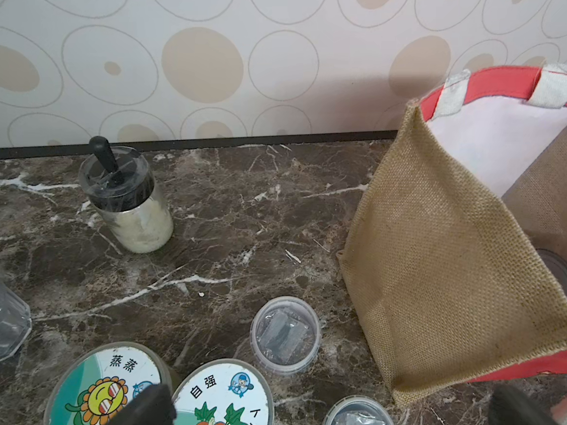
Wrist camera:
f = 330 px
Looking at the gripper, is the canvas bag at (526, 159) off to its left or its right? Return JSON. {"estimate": "right"}
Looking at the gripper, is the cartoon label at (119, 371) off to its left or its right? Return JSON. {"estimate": "left"}
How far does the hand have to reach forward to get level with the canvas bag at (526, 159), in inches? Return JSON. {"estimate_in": 13.0}
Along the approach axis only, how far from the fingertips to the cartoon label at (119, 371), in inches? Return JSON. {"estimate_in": 4.6}
